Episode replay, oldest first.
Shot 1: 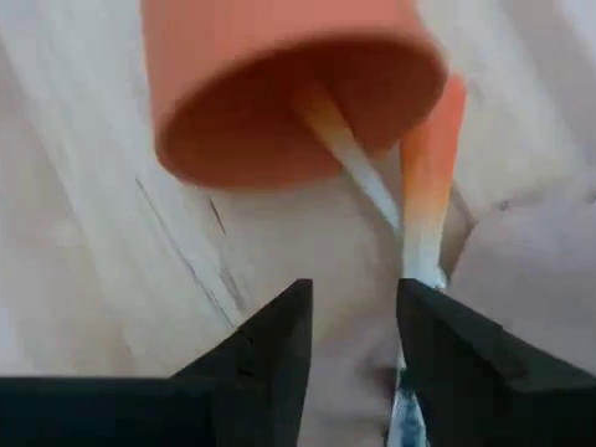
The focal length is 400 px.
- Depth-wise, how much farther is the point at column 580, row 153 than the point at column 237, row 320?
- 27 mm
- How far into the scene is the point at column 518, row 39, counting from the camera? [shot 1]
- 176 mm
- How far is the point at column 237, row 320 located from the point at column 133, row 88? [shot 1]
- 94 mm
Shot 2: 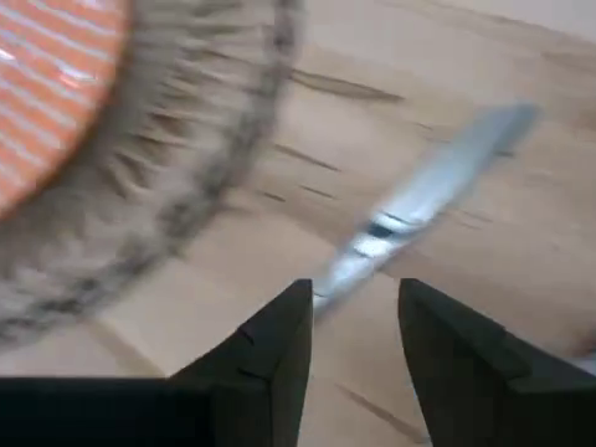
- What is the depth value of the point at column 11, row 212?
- 215 mm
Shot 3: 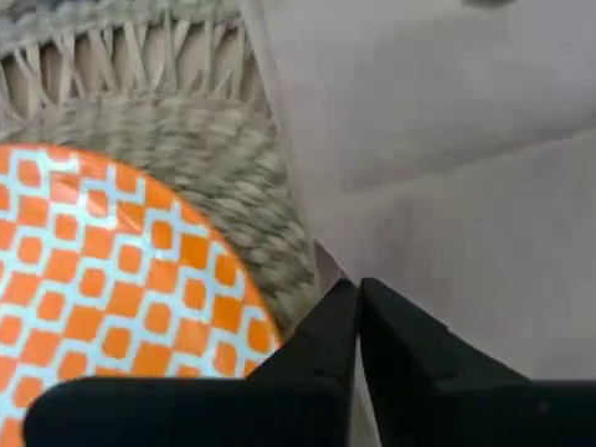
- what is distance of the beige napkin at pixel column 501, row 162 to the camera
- 151 mm
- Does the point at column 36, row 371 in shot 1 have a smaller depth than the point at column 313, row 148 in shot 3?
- yep
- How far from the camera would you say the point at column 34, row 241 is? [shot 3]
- 149 mm
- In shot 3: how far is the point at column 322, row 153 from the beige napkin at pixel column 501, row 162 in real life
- 69 mm
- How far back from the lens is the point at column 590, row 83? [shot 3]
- 154 mm
